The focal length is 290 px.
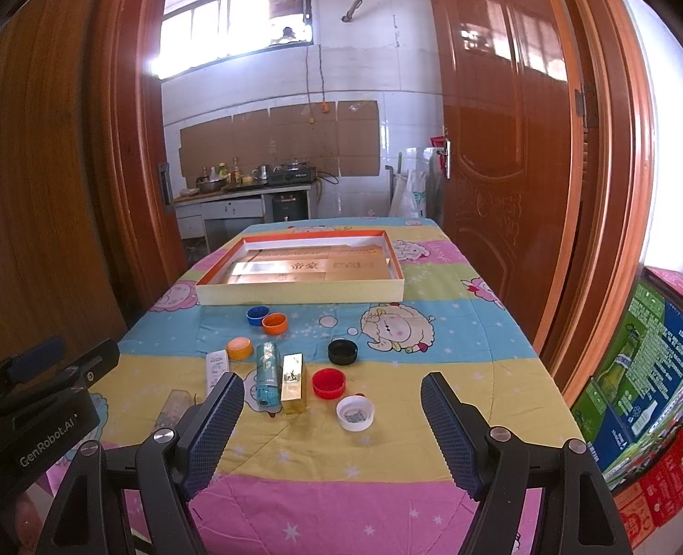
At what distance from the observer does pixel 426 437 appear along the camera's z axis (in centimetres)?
18.9

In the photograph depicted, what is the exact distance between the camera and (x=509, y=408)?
203mm

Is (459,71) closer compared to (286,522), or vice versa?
(286,522)

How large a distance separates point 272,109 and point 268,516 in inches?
99.61

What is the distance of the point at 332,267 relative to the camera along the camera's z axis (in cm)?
47.5

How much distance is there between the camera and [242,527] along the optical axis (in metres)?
0.122

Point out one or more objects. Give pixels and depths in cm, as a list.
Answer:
- wooden door (503, 145): 67.0 cm
- shallow tray (303, 298): 37.9 cm
- gold lighter (294, 384): 22.8 cm

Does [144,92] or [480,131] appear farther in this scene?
[480,131]

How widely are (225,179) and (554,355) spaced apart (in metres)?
2.274

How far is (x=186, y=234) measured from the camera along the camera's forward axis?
2.008 metres

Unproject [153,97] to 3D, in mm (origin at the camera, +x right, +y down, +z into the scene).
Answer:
(-337, -340, 363)

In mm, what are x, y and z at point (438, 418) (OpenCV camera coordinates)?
(35, 49, 88)

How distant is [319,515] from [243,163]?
2538 millimetres

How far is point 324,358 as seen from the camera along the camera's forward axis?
0.282 m

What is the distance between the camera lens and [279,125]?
83.09 inches

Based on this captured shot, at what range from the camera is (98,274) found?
0.299m

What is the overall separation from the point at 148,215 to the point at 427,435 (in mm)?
513

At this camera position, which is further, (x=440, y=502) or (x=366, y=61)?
(x=366, y=61)
